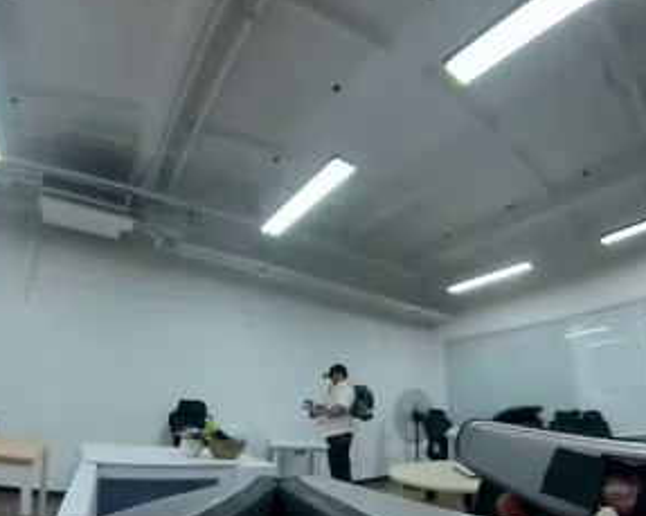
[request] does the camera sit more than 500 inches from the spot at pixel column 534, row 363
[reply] No
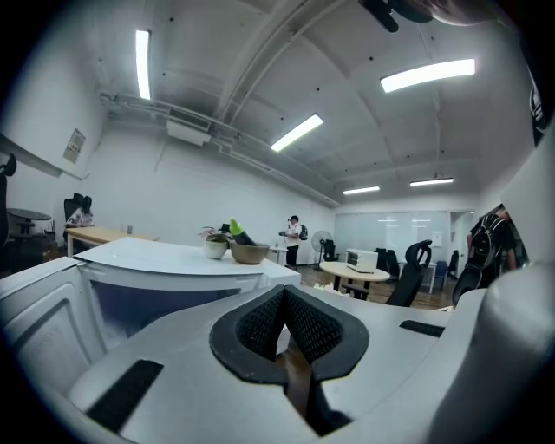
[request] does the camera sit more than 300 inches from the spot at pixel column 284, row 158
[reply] No
